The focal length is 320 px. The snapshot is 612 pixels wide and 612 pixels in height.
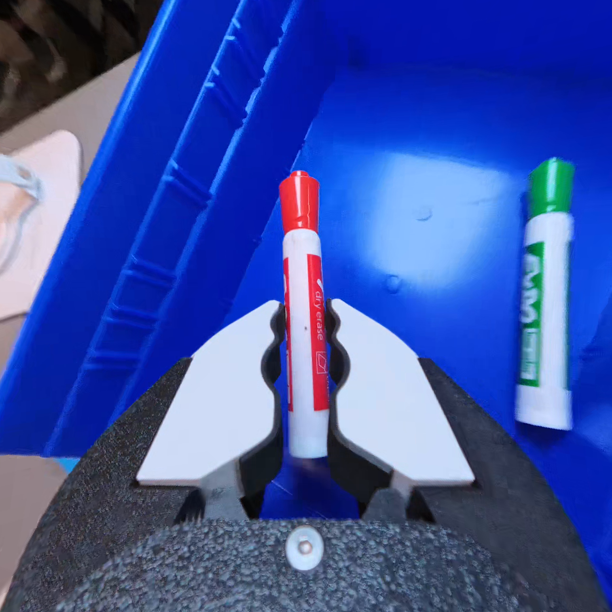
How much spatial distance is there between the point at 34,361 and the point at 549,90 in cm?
27.4

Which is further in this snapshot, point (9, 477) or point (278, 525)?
point (9, 477)

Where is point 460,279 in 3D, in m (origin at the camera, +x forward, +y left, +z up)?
(0.168, -0.080, 0.013)

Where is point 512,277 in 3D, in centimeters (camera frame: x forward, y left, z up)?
(16.0, -10.2, 1.3)

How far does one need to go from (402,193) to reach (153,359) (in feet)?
0.55

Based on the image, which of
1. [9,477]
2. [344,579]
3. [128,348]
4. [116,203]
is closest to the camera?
[344,579]

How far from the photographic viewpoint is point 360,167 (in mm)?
200

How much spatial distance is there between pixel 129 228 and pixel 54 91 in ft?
7.02

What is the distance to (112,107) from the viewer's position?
0.30 m

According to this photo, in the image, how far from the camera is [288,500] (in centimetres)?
17.4

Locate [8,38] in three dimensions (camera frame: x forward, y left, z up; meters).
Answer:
(1.811, 1.611, 1.434)

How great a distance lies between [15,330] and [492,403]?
38.1cm

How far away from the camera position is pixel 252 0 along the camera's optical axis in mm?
155

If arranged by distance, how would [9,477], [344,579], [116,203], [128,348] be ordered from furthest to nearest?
[9,477] > [128,348] > [116,203] > [344,579]

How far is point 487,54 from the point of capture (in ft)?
0.58

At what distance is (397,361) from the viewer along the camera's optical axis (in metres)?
0.09

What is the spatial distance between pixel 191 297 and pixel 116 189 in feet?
0.21

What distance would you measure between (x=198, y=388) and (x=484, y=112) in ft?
0.67

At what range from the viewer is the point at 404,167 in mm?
191

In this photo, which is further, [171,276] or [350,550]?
[171,276]

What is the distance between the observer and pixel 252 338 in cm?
10.3

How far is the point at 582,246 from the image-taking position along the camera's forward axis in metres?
0.15
